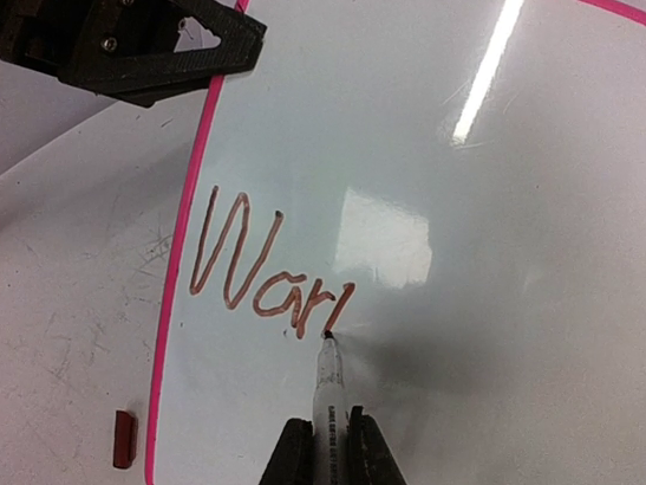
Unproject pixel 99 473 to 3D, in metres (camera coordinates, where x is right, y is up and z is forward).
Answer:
(-0.156, -0.162, 0.225)

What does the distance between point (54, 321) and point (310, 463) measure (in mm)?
335

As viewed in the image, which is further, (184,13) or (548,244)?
(184,13)

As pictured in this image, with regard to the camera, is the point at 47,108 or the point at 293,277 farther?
the point at 47,108

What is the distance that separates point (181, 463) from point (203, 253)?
110 mm

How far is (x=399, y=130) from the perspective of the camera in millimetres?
137

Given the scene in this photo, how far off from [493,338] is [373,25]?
0.121 meters

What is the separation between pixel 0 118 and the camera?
1.502 ft

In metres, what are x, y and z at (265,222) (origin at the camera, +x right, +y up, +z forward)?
(-0.022, 0.007, 0.154)

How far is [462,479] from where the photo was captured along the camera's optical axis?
14.0 centimetres

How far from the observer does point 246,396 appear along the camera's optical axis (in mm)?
163

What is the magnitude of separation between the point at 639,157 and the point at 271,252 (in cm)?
14.2

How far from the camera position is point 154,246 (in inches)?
15.04

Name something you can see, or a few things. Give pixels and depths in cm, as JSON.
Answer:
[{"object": "marker", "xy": [331, 387], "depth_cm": 10.9}]

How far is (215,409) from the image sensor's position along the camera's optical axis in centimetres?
16.8

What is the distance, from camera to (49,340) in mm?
298

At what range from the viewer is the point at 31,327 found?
0.306 m

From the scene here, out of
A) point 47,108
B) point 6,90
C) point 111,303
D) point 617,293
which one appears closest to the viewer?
point 617,293
